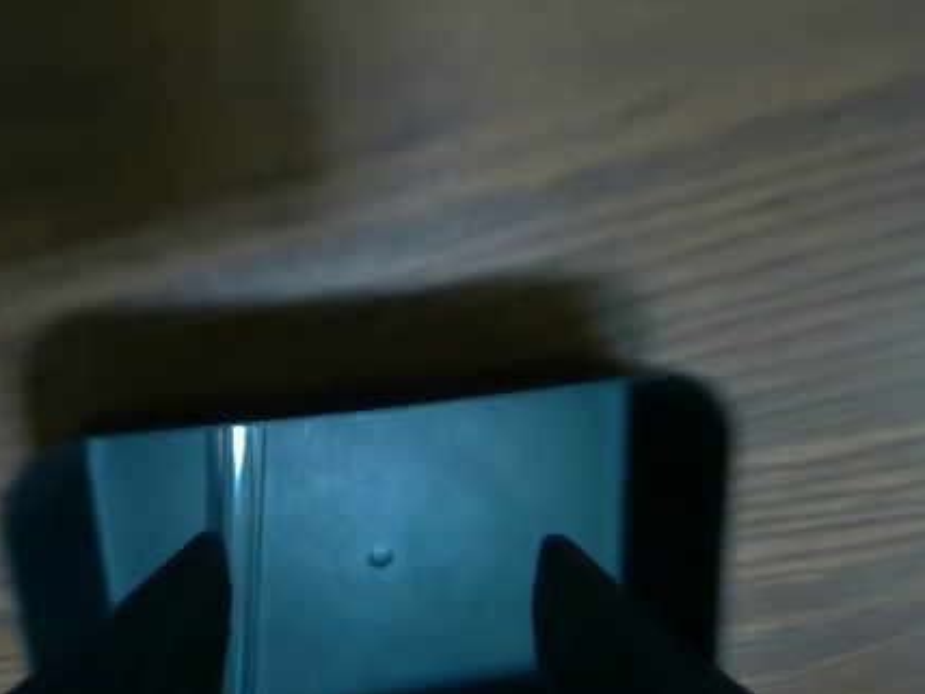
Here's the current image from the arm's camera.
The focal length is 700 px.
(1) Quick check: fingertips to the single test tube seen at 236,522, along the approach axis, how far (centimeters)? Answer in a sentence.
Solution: Depth-wise, along the approach, the single test tube seen at 236,522 lies in front of the fingers by 9 centimeters.
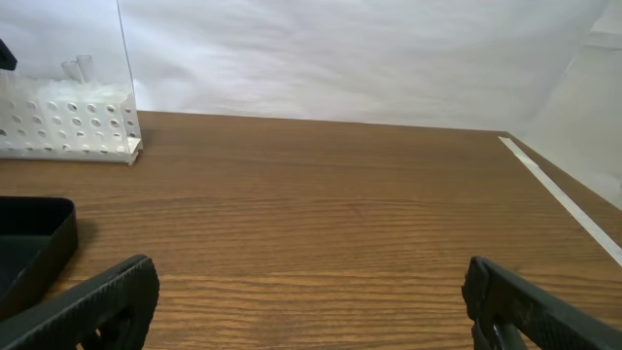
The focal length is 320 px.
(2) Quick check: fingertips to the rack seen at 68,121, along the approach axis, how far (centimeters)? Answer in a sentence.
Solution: Depth-wise, along the approach, the rack seen at 68,121 lies in front of the fingers by 30 centimeters.
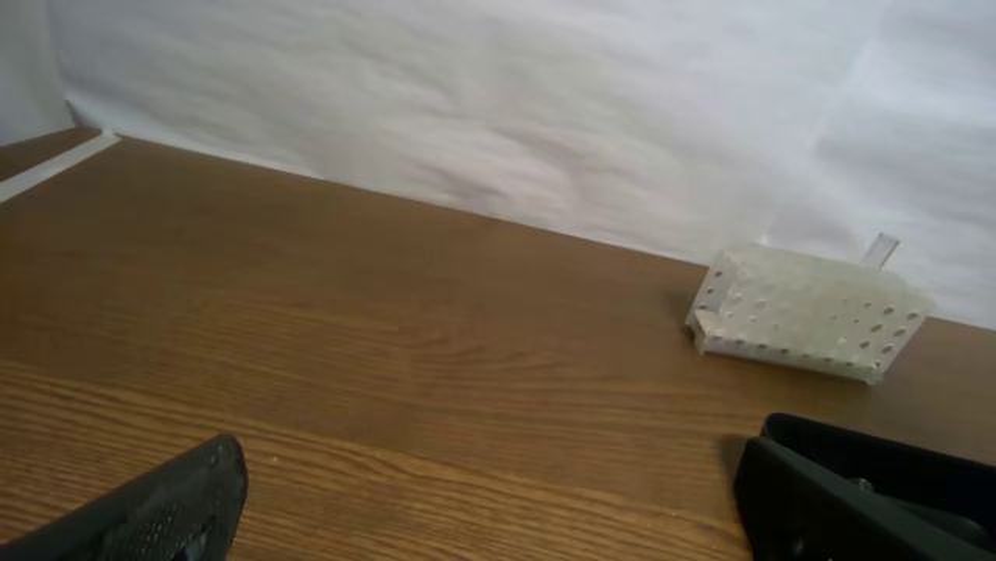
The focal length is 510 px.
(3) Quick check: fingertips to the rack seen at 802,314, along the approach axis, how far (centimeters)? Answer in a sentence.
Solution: Depth-wise, along the approach, the rack seen at 802,314 lies in front of the fingers by 33 centimeters.
